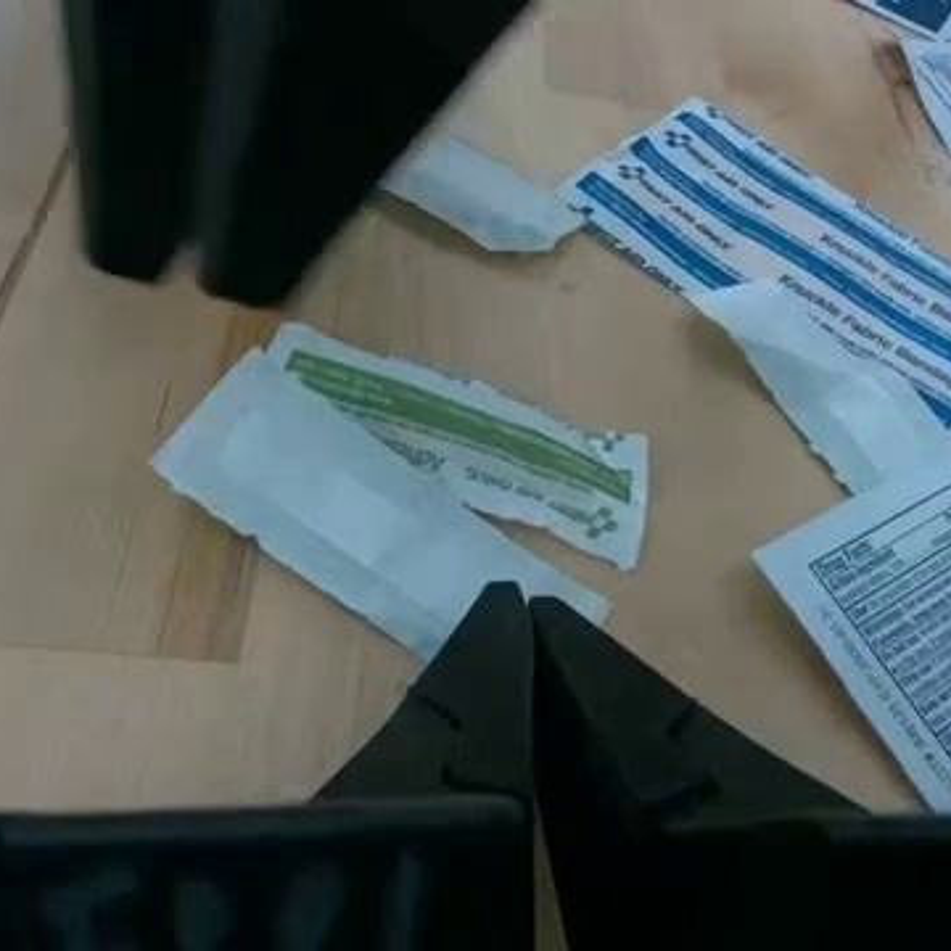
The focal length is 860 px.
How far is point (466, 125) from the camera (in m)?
0.164
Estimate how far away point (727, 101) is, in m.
0.182
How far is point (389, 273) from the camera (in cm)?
14.2
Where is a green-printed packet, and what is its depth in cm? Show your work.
Location: (545, 474)
Endpoints: (269, 357), (646, 508)
Apparent size = sqrt((646 - 269)**2 + (508 - 357)**2) = 406 px
Actual size ~ 6.0 cm
Distance = focal length * actual size / apparent size = 860 * 6.0 / 406 = 12.7 cm
